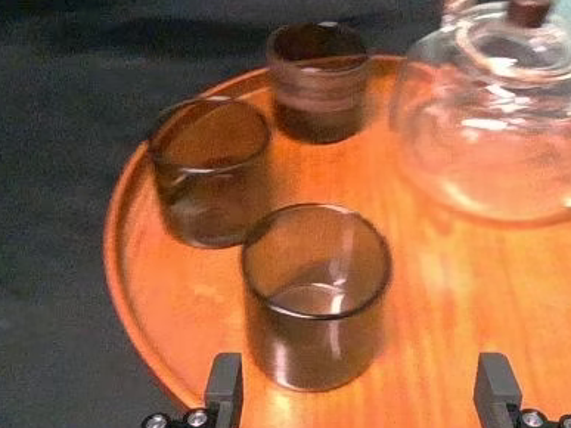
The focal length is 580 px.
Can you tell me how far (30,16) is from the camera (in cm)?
54.4

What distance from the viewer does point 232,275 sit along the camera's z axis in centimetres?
32.0

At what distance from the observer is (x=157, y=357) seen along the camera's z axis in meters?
0.27

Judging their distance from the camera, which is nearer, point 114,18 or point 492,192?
point 492,192

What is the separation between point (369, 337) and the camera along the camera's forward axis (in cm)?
25.2

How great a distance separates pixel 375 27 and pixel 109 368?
1.273ft

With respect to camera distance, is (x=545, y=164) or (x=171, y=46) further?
(x=171, y=46)

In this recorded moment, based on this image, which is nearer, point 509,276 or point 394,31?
point 509,276

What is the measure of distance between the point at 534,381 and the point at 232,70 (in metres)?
0.33

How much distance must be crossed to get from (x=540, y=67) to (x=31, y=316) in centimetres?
29.7

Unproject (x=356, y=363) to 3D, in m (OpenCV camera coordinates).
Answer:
(0.032, 0.067, 0.261)

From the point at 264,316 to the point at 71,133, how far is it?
24.4 centimetres

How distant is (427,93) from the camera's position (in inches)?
13.22

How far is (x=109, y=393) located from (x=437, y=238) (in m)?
0.19

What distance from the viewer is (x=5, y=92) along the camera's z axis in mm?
455

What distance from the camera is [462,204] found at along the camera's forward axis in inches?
13.28

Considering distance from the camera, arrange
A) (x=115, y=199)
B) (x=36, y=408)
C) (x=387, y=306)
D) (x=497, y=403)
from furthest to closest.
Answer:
1. (x=115, y=199)
2. (x=387, y=306)
3. (x=36, y=408)
4. (x=497, y=403)

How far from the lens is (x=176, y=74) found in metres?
0.47

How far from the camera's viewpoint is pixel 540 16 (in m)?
0.30

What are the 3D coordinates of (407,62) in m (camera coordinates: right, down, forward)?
(0.077, -0.095, 0.357)

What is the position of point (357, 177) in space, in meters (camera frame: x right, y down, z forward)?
(0.048, -0.024, 0.377)

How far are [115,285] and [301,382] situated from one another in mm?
106

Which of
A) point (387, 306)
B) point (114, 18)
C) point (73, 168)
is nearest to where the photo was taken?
point (387, 306)
